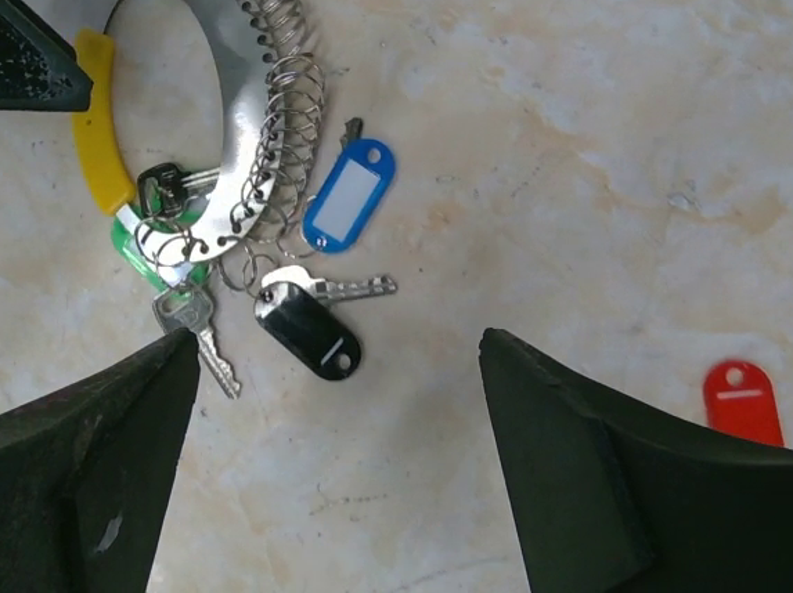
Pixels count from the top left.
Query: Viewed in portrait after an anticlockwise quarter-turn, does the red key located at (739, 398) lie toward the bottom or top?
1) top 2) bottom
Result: 1) top
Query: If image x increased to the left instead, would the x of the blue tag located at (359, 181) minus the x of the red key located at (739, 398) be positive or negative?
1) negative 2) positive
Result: 2) positive
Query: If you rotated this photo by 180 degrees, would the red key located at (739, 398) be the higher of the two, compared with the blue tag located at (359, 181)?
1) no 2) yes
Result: 2) yes
